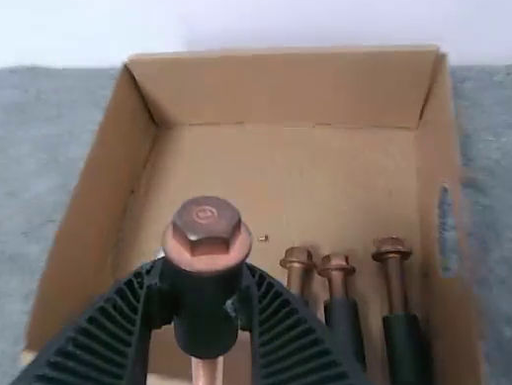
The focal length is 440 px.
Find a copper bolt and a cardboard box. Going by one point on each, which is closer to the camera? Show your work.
Copper bolt: at (390, 252), depth ≈ 24.7 cm
Cardboard box: at (329, 144), depth ≈ 30.9 cm
Depths: 24.7 < 30.9
Closer to the camera: copper bolt
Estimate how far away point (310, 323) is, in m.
0.10
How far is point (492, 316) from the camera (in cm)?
23.7
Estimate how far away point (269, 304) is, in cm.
11.1
